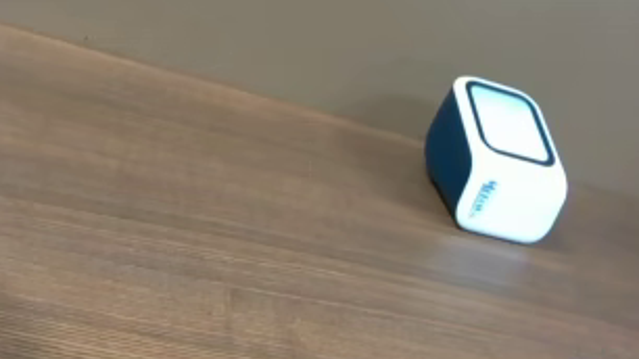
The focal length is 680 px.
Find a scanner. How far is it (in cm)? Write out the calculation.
Location: (500, 157)
Opposite edges: (426, 135), (566, 188)
Apparent size = √((566 - 426)² + (188 - 135)²) = 150 px
Actual size ≈ 12.1 cm
Depth = focal length × actual size / apparent size = 680 × 12.1 / 150 = 54.9 cm
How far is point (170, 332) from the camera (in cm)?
34.9
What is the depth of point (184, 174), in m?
0.48
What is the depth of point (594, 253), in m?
0.58
